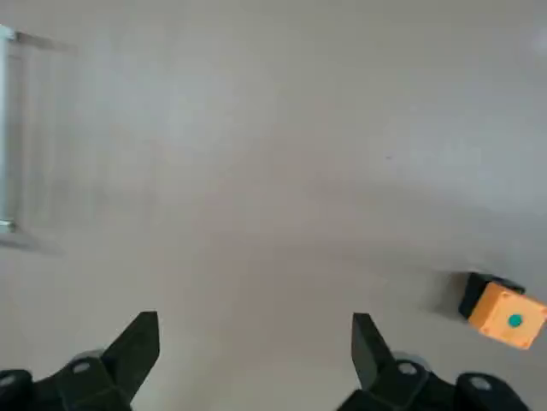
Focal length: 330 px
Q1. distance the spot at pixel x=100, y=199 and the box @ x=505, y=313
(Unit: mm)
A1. 644

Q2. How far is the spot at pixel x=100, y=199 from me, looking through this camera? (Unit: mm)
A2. 540

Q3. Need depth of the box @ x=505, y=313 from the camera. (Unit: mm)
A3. 475

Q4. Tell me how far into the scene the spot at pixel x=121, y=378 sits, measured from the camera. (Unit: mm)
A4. 109

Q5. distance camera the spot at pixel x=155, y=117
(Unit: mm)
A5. 513

